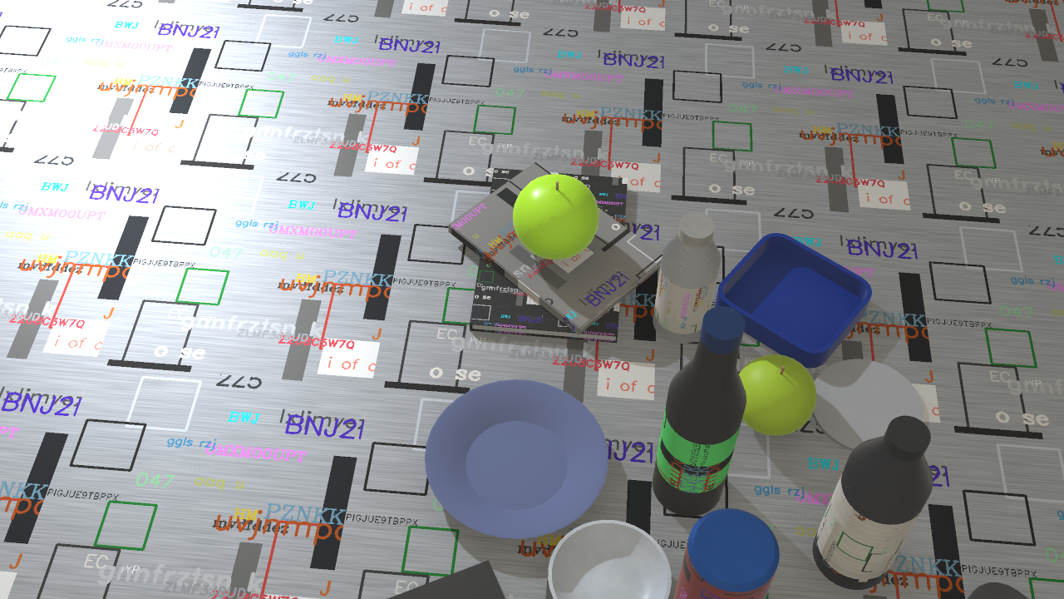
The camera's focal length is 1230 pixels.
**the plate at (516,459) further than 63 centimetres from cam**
yep

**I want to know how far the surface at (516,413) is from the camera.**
about 109 centimetres

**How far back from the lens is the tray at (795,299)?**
about 117 centimetres

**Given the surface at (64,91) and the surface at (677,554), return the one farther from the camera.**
the surface at (64,91)

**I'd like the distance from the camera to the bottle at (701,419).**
about 92 centimetres

